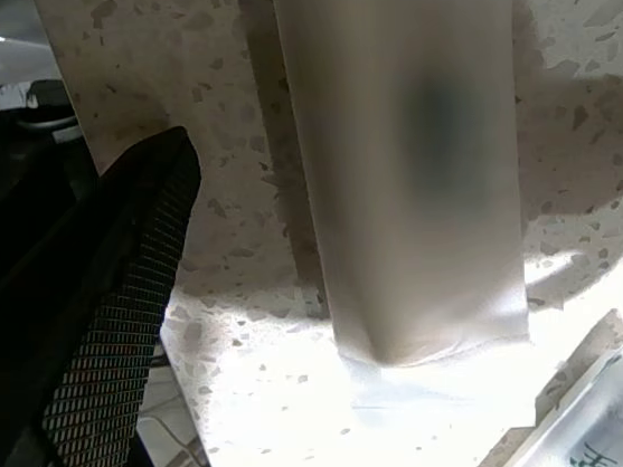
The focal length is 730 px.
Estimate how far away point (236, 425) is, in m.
0.169
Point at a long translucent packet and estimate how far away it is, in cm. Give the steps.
Pixel: (393, 67)
Opposite edges: (293, 112), (514, 101)
Size in the image = √((514 - 293)² + (112 - 101)²) = 221 px
True size ≈ 3.8 cm
Depth = focal length · true size / size in the image = 730 · 3.8 / 221 = 12.6 cm
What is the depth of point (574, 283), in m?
0.152
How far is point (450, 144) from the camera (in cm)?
13.1
